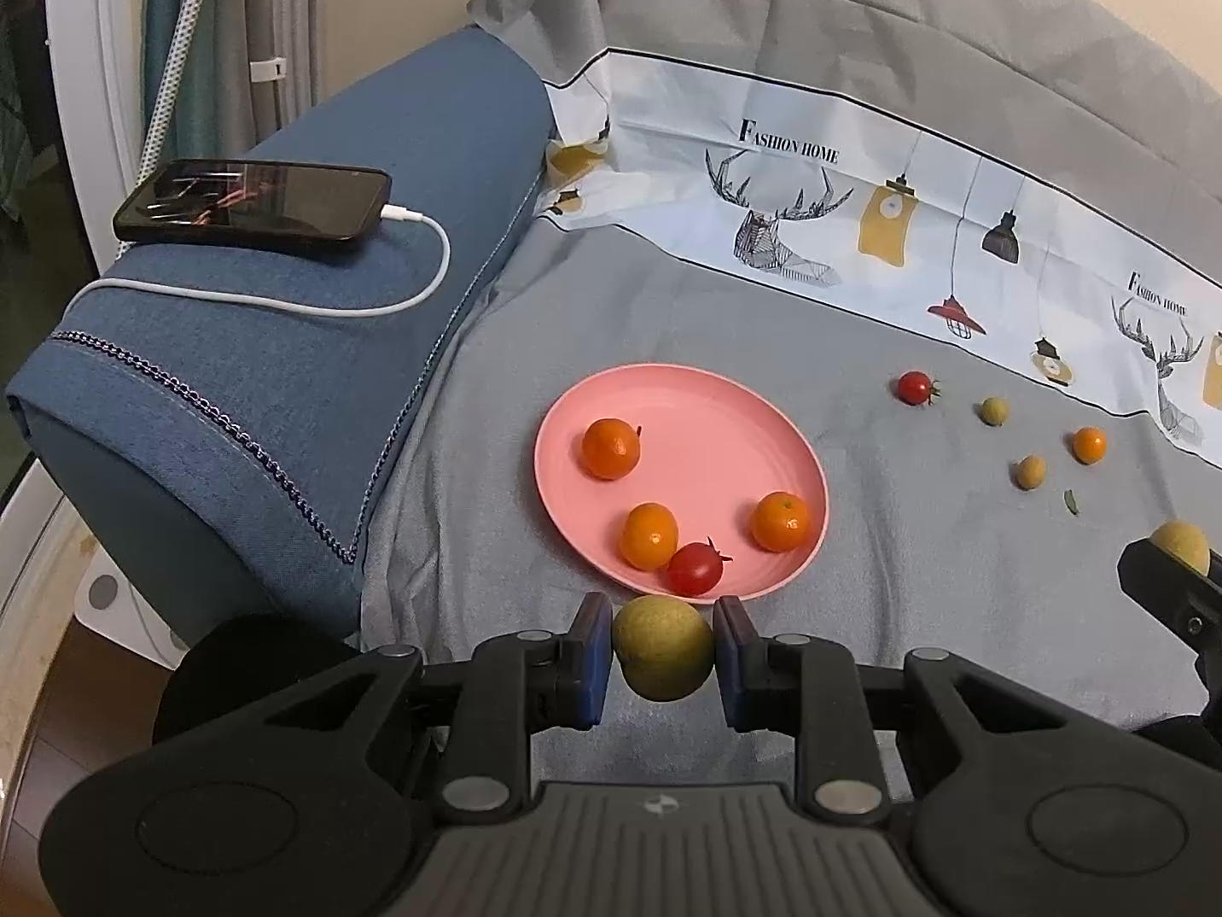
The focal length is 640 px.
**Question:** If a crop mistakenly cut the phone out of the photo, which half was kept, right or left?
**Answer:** right

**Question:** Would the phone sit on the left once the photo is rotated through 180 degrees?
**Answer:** no

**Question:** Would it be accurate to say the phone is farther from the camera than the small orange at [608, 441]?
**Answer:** no

